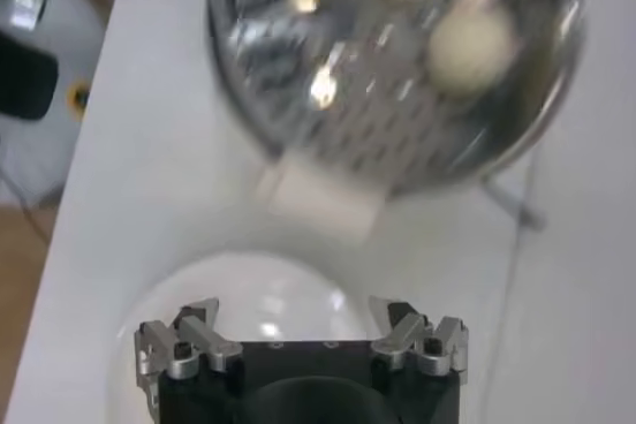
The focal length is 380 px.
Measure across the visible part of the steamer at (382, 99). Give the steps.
Real size ≈ 25.5 cm
Edges: (232, 99), (561, 99)
Size in pixels = 561 - 232 = 329 px
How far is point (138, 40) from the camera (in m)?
0.448
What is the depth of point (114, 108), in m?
0.442
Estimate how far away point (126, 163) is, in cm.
44.2
